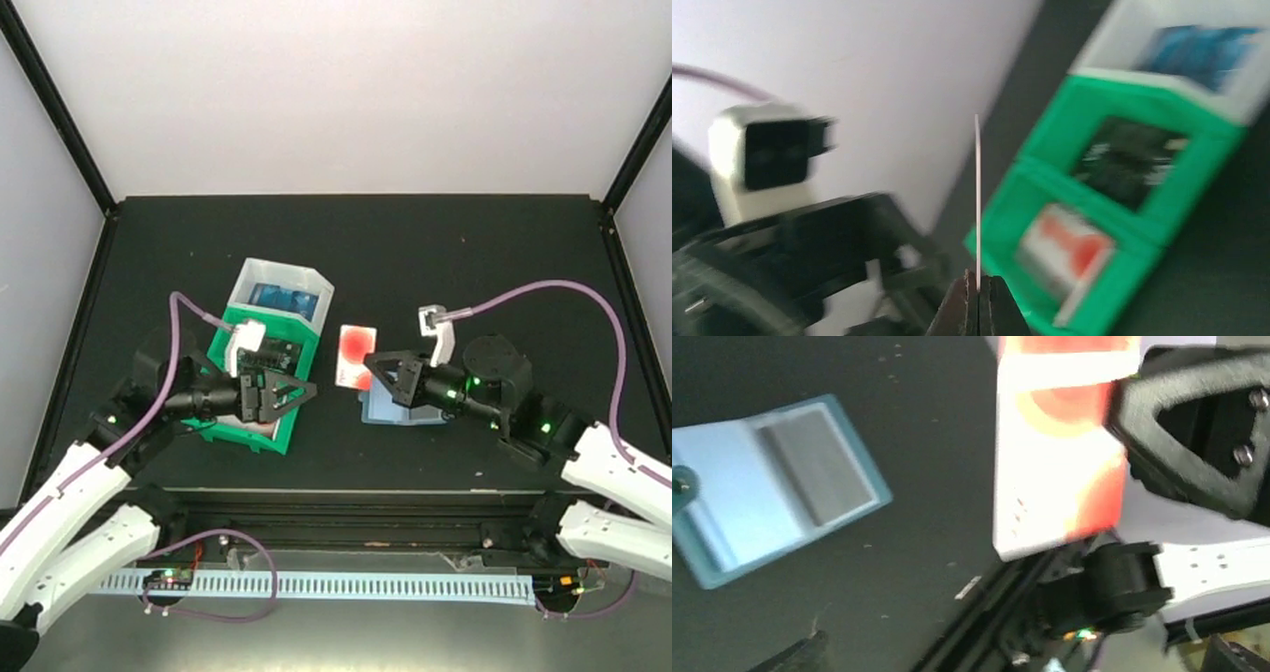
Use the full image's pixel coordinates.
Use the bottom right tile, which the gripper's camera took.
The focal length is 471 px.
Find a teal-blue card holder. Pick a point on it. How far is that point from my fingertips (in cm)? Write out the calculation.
Where the fingertips would meet: at (1019, 664), depth ≈ 9.6 cm
Teal-blue card holder: at (764, 481), depth ≈ 33.0 cm
Forward = object depth − fingertip depth = 33.0 − 9.6 = 23.4 cm
Right of the fingertips ≈ -17.9 cm
Down from the fingertips ≈ -4.8 cm
Straight-line distance = √(forward² + right² + down²) = √(23.4² + (-17.9)² + (-4.8)²) = 29.8 cm
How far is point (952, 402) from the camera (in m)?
0.58
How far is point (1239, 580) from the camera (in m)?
0.47
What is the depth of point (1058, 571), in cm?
60.8
